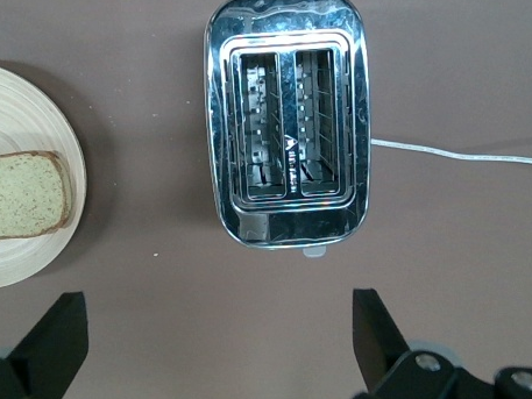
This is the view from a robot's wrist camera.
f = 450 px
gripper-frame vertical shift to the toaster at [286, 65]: 0.093 m up.
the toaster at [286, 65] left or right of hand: Right.
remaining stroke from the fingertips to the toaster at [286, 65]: 0.271 m.
